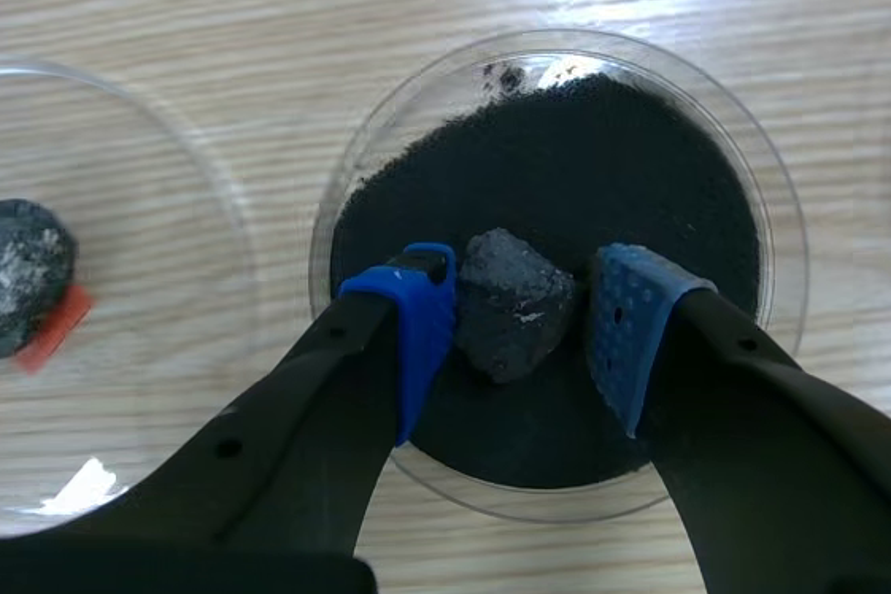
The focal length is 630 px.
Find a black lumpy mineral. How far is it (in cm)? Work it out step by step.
Position in the image: (7, 253)
Edge pixels: (7, 200), (7, 356)
Size in pixels = 356 − 200 = 156 px
Real size ≈ 3.0 cm
Distance = focal length × real size / size in pixels = 630 × 3.0 / 156 = 12.1 cm
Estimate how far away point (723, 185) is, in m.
0.129
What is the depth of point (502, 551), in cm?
13.6
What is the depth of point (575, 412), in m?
0.131
